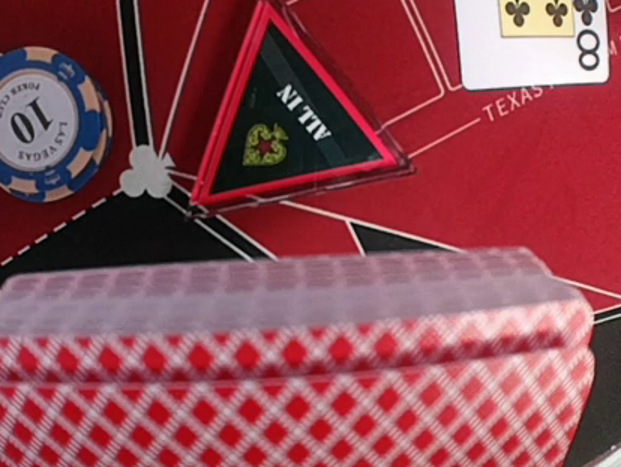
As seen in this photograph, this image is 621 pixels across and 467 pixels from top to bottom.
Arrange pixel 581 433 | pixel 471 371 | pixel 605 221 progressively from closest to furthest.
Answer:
pixel 471 371 → pixel 605 221 → pixel 581 433

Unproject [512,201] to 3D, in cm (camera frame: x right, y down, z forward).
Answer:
(7.0, -1.1, 16.7)

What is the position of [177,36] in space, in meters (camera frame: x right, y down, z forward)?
(-0.037, -0.055, 0.131)

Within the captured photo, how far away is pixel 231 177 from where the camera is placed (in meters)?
0.143

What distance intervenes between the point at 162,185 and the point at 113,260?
29 millimetres

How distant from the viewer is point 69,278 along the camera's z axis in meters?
0.048

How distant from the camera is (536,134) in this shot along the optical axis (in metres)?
0.161

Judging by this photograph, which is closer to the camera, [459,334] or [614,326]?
[459,334]

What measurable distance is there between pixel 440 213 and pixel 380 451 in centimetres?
12.9

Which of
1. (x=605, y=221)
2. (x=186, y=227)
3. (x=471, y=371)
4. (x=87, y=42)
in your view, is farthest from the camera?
(x=605, y=221)

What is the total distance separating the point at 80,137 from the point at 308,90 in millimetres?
64

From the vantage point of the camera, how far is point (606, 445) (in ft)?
0.745

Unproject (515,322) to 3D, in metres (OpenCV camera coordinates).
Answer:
(0.018, 0.008, 0.043)

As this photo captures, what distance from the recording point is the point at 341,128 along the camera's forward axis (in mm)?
144

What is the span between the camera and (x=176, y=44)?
132mm

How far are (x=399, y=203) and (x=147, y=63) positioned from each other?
8.8cm

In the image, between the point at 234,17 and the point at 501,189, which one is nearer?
the point at 234,17

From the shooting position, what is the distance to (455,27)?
0.145m

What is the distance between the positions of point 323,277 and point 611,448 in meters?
0.269

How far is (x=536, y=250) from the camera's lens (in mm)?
176

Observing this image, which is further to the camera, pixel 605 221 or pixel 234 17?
pixel 605 221

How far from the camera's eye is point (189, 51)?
5.26 inches

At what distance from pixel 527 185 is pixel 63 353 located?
0.534ft
